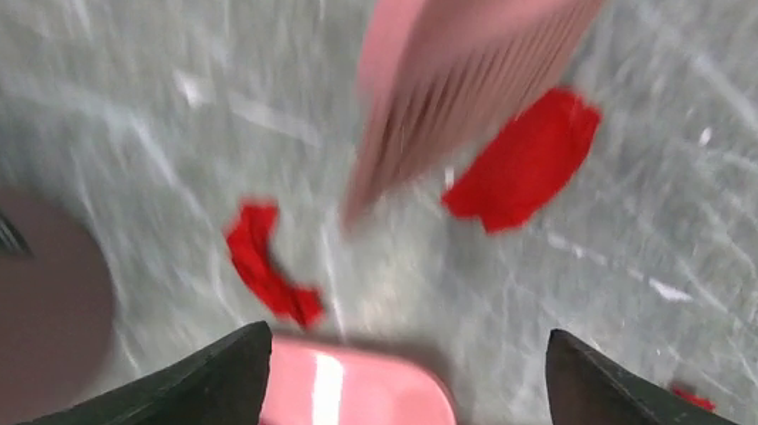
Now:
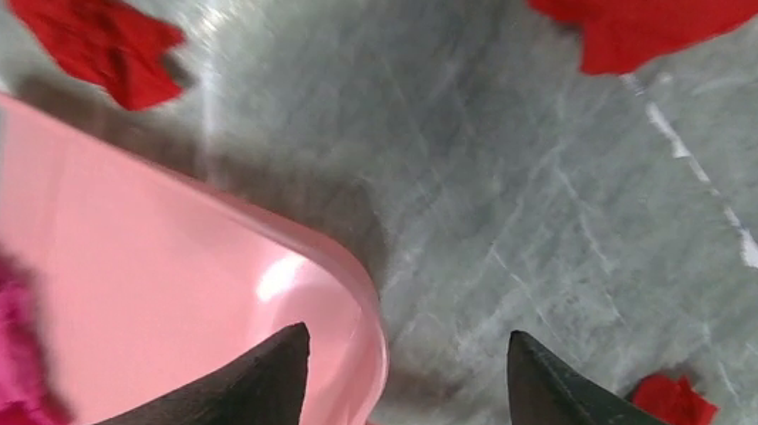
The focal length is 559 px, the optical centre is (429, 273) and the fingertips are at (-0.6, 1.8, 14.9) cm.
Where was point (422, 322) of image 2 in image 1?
[483, 401]
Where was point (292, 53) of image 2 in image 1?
[369, 280]
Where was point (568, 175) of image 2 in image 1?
[524, 287]
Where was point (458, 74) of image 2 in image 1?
[444, 260]
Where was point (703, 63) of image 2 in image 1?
[563, 205]
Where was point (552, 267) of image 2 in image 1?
[543, 342]
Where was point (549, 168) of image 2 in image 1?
[512, 287]
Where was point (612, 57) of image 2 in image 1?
[508, 223]
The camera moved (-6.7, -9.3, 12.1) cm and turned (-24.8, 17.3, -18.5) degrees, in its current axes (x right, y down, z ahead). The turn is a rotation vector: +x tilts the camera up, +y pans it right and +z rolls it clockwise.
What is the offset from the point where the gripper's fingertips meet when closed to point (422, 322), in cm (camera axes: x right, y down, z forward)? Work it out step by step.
Same point in image 1: (483, 401)
Lens distortion: small
With the camera's turn undone = (483, 401) rotated by (24.8, -17.3, 18.5) degrees = (308, 140)
Parallax in y = 140 - 322 = -182 px
Pixels from centre = 140 - 273 = -133 px
Depth = (focal length · move down - pixels from centre · move ahead) / parallax = (559 · (-9.3) - (-133) · 12.1) / (-182) = (-5198.7 - (-1609.3)) / (-182) = -3589.4 / (-182) = 19.7 cm
Right of the camera = (x - centre x) · depth / focal length = (422 - 429) · 19.7 / 559 = -0.2 cm
Down from the camera = (y - centre y) · depth / focal length = (322 - 273) · 19.7 / 559 = 1.7 cm
From the fingertips = (right, down, depth) - fingertips = (-0.2, 1.7, 19.7) - (-0.6, 1.8, 14.9) = (0.4, -0.1, 4.8) cm
Between the fingers? no
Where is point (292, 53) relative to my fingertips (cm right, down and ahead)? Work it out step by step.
Same point in image 1: (369, 280)
Lens distortion: small
With the camera's turn undone = (369, 280) rotated by (24.8, -17.3, 18.5) degrees = (216, -41)
Parallax in y = -41 - 53 = -94 px
Pixels from centre = -41 - 273 = -314 px
Depth = (focal length · move down - pixels from centre · move ahead) / parallax = (559 · (-9.3) - (-314) · 12.1) / (-94) = (-5198.7 - (-3799.4)) / (-94) = -1399.3 / (-94) = 14.9 cm
Right of the camera = (x - centre x) · depth / focal length = (292 - 429) · 14.9 / 559 = -3.7 cm
Down from the camera = (y - centre y) · depth / focal length = (53 - 273) · 14.9 / 559 = -5.9 cm
From the fingertips = (right, down, depth) - fingertips = (-3.7, -5.9, 14.9) - (-0.6, 1.8, 14.9) = (-3.1, -7.7, 0.0) cm
Between the fingers? no
